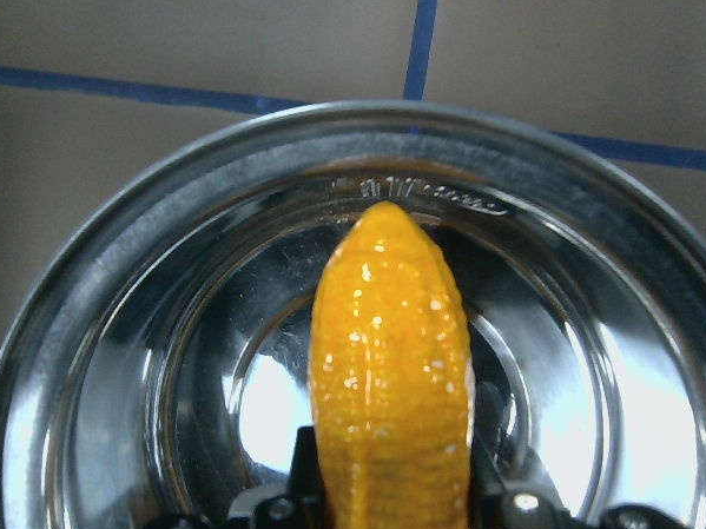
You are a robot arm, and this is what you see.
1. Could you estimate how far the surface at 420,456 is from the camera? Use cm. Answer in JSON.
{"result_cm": 12.4}
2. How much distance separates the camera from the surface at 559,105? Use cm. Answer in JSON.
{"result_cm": 27.8}
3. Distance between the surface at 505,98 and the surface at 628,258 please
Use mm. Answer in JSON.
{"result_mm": 141}
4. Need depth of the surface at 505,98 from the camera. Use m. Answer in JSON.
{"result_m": 0.279}
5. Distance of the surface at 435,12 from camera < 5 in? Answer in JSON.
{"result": false}
